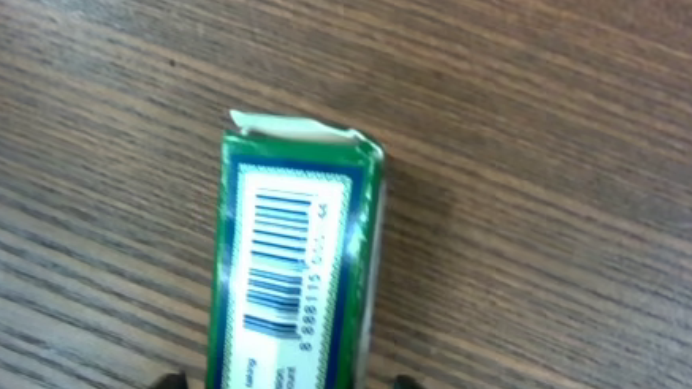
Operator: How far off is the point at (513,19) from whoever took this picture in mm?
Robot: 107
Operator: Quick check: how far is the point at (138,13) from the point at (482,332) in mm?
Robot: 102
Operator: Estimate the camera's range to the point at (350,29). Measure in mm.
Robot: 108
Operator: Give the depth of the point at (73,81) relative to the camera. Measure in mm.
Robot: 111
